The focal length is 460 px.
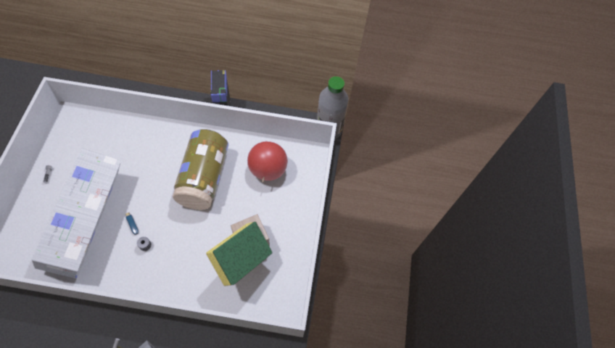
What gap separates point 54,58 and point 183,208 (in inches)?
35.10

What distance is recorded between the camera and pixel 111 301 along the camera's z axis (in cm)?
79.1

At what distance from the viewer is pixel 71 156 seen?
0.939 meters

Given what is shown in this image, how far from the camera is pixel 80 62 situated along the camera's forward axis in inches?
56.88

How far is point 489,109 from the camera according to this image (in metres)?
2.073

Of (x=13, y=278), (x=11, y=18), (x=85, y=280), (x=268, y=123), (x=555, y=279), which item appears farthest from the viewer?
(x=11, y=18)

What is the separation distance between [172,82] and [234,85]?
0.683 ft

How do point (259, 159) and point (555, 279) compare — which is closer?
point (555, 279)

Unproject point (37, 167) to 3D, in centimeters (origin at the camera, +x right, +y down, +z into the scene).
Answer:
(-54.0, -1.2, 92.3)

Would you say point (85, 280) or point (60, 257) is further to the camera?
point (85, 280)

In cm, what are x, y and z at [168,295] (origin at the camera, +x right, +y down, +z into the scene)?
(-24.7, 21.6, 82.1)

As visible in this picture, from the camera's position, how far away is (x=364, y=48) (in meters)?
2.201

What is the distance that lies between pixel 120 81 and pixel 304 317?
2.191 ft

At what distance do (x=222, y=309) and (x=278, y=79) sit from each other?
742mm

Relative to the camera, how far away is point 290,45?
1212 mm

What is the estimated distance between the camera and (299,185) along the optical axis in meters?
0.933

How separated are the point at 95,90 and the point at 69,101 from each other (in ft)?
0.315

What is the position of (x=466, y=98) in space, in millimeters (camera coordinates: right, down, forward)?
(722, -344, 2095)

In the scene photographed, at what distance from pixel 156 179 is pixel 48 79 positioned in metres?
0.300

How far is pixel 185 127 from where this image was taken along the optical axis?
38.68 inches

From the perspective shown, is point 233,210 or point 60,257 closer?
point 60,257

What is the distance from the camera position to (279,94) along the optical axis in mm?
1409

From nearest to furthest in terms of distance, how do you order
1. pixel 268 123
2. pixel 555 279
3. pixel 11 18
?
pixel 555 279 → pixel 268 123 → pixel 11 18
